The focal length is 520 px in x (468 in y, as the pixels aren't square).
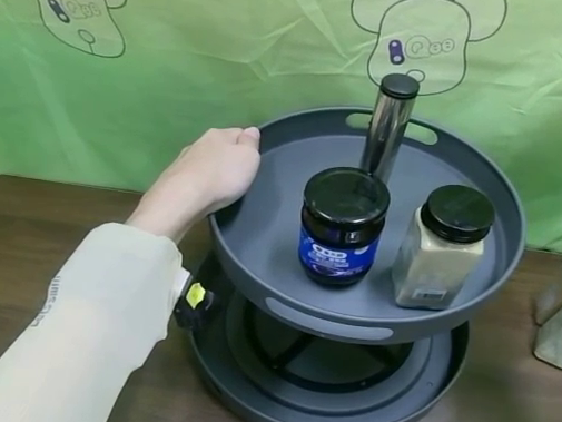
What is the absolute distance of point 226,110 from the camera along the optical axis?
21.43 inches

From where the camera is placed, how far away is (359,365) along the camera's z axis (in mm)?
527

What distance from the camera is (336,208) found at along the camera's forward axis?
32.4cm

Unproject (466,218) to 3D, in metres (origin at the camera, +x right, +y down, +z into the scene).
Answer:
(0.110, 0.005, 0.299)

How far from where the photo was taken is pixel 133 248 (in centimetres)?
29.9

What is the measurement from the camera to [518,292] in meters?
0.620

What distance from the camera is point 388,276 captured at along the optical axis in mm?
392

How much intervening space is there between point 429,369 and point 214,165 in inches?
13.58

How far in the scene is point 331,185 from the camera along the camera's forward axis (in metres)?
0.333

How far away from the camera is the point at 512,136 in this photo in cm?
48.1

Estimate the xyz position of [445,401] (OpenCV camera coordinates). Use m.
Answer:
(0.170, 0.221, 0.514)

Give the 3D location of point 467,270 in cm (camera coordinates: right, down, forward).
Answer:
(12.3, 4.4, 33.2)

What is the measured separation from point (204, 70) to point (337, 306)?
28.9cm

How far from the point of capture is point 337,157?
480 mm
